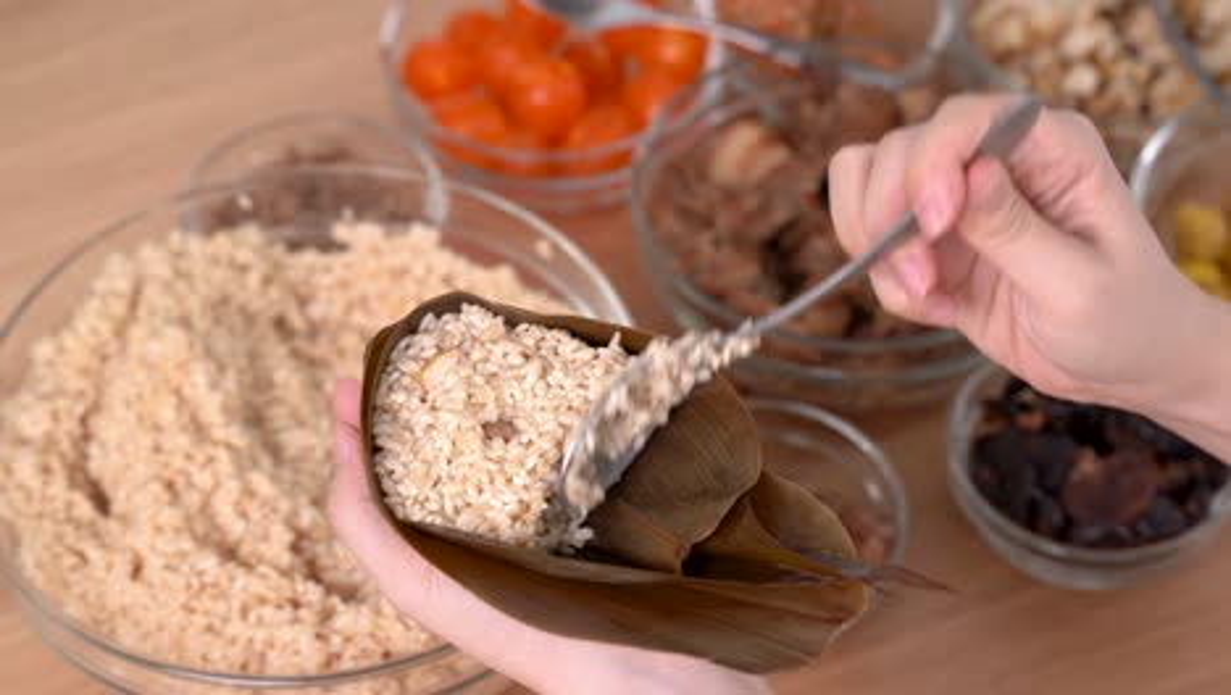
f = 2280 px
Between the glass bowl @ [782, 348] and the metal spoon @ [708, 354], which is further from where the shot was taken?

the glass bowl

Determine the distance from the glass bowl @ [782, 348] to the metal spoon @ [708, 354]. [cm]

approximately 14.9 cm

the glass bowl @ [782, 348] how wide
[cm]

approximately 12.6 cm

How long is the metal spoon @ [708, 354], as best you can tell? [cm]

approximately 17.3 cm

